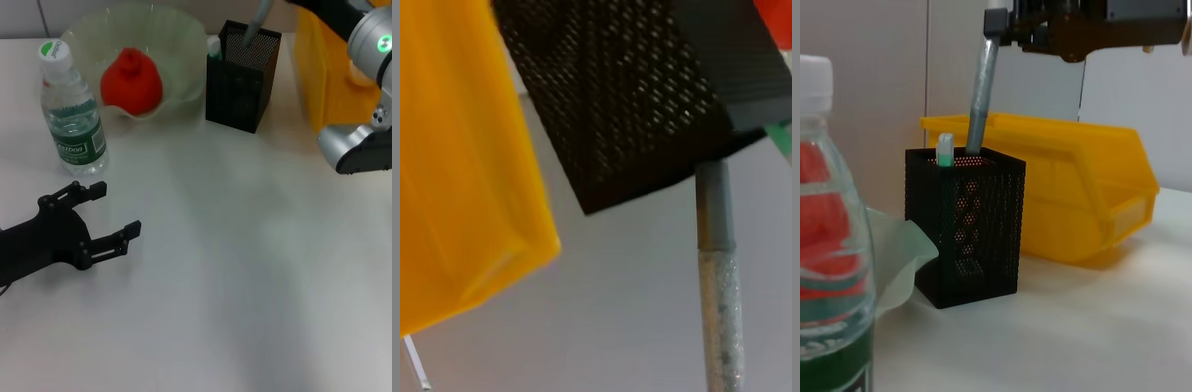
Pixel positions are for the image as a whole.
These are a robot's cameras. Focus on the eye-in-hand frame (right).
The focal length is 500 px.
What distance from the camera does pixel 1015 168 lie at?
370mm

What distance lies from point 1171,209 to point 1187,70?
244 mm

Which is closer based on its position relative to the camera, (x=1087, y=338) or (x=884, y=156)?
(x=1087, y=338)

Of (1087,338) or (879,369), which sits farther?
(1087,338)

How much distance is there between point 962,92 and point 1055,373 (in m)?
0.393

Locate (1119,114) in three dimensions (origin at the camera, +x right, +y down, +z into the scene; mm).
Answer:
(210, -139, 855)

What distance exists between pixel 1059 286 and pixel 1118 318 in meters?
0.061

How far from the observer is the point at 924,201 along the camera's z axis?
368mm

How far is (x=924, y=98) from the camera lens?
0.556 meters

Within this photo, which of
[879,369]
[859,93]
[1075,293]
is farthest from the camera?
[859,93]

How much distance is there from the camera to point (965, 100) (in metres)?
0.616

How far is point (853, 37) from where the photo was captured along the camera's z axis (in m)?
0.464

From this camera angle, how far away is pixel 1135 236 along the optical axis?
56.5 centimetres

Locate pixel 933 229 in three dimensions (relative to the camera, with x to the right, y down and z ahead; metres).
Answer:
(-0.045, 0.025, 0.358)

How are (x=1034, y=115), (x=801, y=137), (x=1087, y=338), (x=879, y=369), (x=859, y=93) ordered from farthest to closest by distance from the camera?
1. (x=1034, y=115)
2. (x=859, y=93)
3. (x=1087, y=338)
4. (x=879, y=369)
5. (x=801, y=137)

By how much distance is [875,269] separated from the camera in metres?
0.374

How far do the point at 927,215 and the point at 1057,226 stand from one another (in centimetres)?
14.2

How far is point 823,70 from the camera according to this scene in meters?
0.163

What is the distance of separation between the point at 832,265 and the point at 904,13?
40.6cm

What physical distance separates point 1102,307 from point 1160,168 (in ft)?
1.649

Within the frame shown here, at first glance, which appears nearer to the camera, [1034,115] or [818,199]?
[818,199]

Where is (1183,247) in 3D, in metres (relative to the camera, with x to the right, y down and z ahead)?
(0.200, 0.056, 0.539)

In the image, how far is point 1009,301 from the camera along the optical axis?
0.389m
